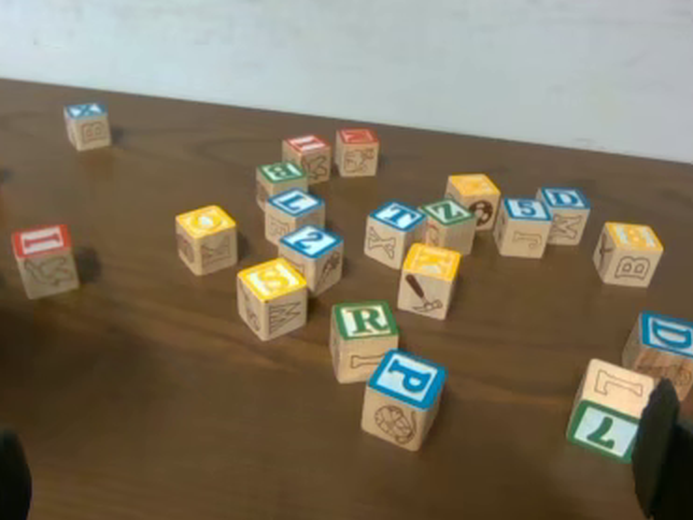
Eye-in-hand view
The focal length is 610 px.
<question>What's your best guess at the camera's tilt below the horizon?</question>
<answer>roughly 35°</answer>
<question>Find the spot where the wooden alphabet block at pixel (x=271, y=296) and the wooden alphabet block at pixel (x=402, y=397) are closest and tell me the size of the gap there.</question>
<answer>roughly 2.6 inches</answer>
